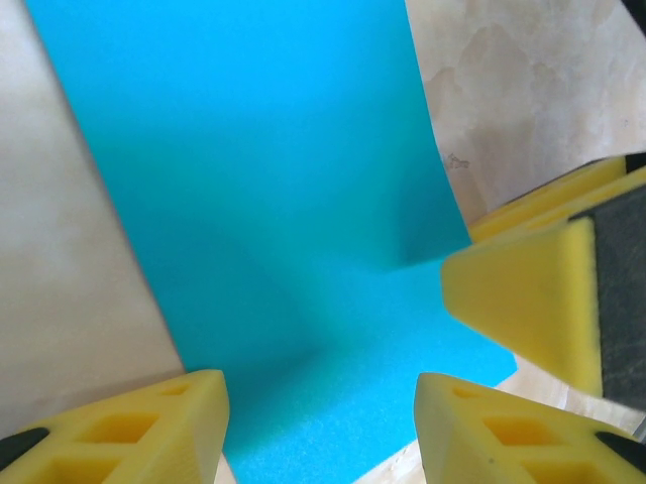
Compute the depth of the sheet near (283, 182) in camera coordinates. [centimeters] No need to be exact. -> Roughly 10 centimeters from the viewpoint.
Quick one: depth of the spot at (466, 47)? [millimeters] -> 134 millimeters from the camera.
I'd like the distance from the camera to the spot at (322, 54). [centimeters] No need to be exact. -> The camera is 10 centimeters from the spot at (322, 54).
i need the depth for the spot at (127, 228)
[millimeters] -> Approximately 80 millimeters.
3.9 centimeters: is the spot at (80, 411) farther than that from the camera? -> yes
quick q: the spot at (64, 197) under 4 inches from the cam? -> yes
